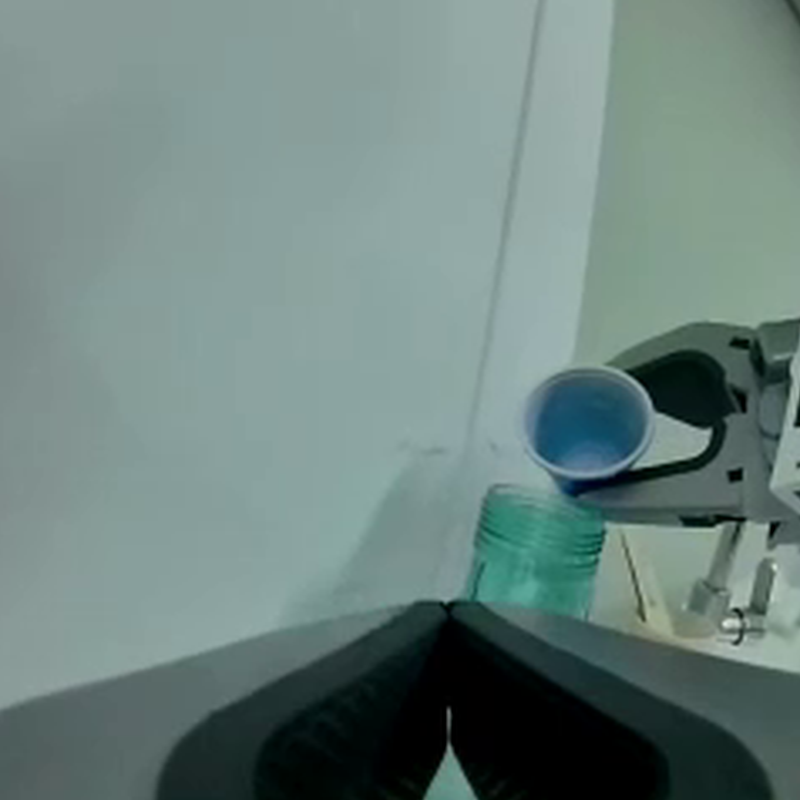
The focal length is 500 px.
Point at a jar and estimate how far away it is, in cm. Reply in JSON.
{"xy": [539, 549], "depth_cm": 22.6}
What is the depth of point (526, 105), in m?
0.38
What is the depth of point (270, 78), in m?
0.26
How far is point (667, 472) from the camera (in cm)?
24.6
